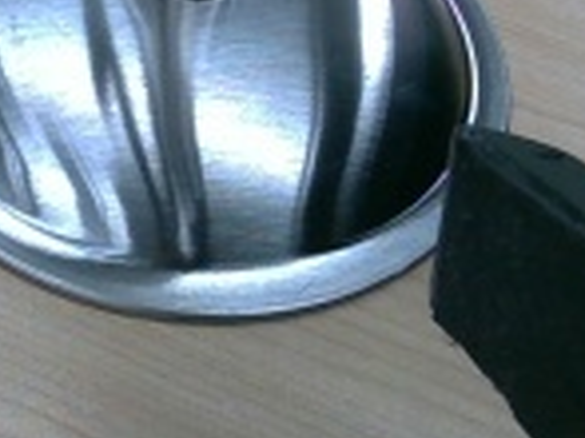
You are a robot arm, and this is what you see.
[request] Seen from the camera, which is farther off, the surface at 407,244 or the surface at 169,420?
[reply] the surface at 407,244
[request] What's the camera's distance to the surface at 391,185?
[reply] 183 mm
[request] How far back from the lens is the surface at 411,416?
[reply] 164 mm
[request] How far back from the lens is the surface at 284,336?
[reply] 166 mm
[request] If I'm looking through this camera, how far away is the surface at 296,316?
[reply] 168 mm
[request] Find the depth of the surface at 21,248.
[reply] 158 mm
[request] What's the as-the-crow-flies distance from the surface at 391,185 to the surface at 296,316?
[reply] 35 mm
